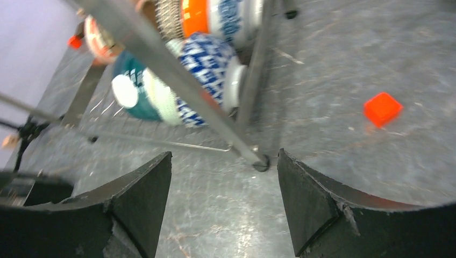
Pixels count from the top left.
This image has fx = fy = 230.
What is the separation between the fingertips and the rack bar seen at (130, 29) in inches? around 3.5 inches
